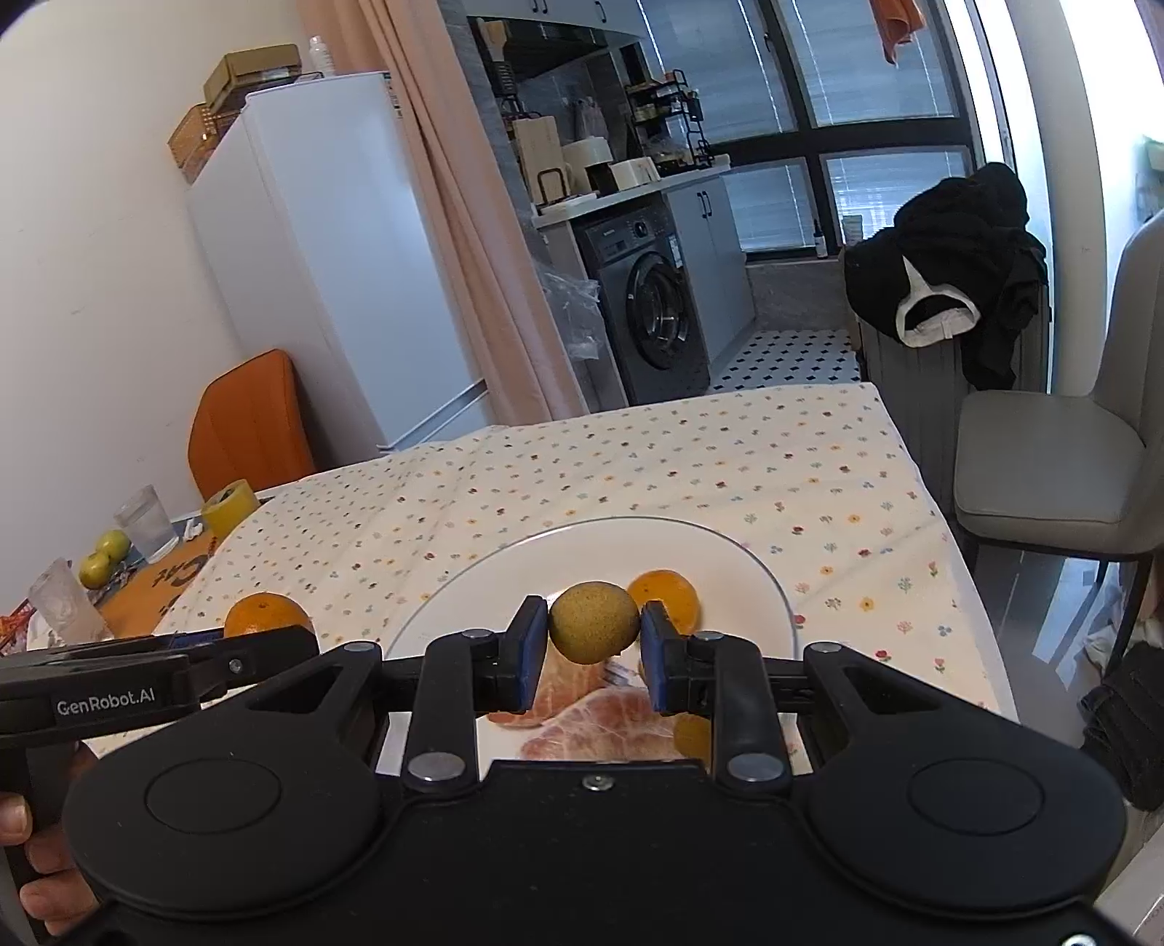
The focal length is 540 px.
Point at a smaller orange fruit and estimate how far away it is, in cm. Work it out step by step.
Position in the image: (664, 586)
Endpoints: (636, 578), (700, 616)
Size in the image = sqrt((700 - 636)**2 + (616 - 578)**2) = 74 px
Physical size ~ 3.7 cm
Depth = focal length * physical size / size in the image = 540 * 3.7 / 74 = 27.0 cm
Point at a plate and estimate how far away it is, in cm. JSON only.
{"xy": [741, 596], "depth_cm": 25.0}
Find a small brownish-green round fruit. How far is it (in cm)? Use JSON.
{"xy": [591, 615], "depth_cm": 13.0}
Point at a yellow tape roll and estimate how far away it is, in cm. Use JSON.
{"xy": [236, 501], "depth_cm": 58.3}
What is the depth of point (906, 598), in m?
0.237
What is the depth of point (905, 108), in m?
1.715
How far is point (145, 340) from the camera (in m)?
1.018
